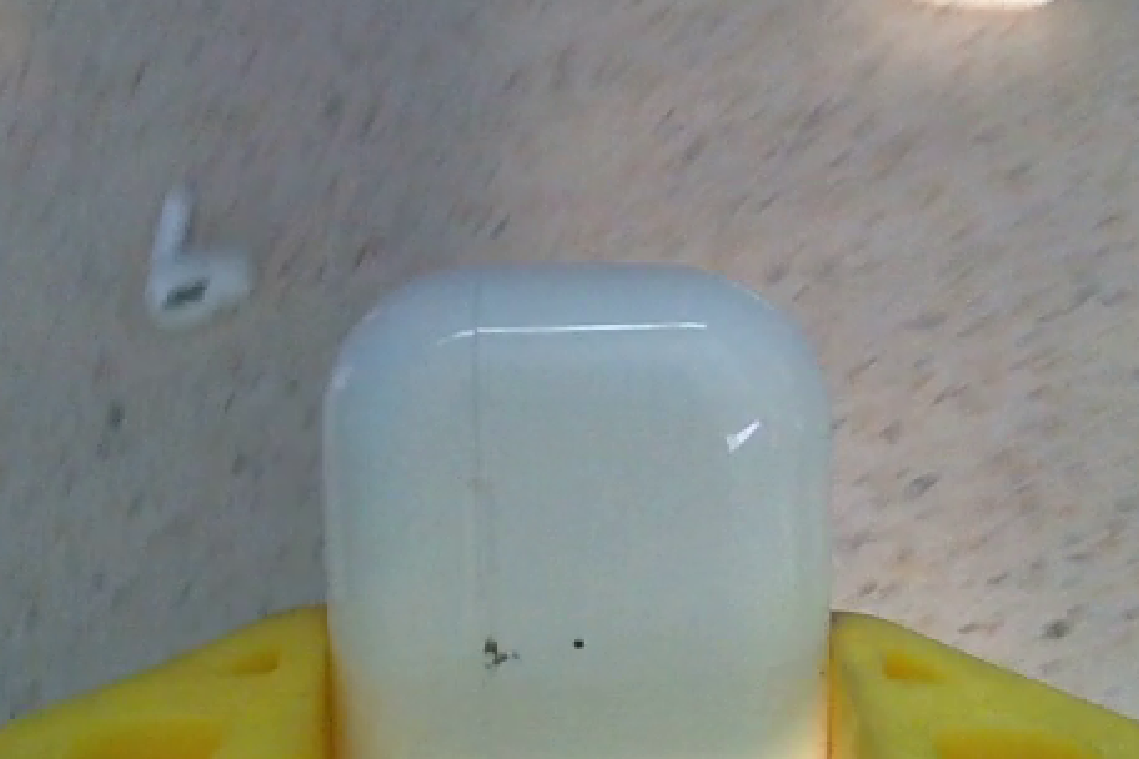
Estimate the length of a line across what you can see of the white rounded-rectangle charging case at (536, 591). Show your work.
Physical size ≈ 4.2 cm
Opposite edges: (328, 591), (830, 591)
Size in pixels = 830 − 328 = 502 px
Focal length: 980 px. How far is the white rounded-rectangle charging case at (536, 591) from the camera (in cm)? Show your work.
Distance from the camera = focal length × physical size / size in pixels = 980 × 4.2 / 502 = 8.2 cm
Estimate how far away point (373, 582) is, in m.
0.077
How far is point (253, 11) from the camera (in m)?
0.241
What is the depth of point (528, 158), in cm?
22.6
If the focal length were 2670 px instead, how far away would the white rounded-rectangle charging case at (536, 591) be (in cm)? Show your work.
Distance from the camera = focal length × physical size / size in pixels = 2670 × 4.2 / 502 = 22.3 cm
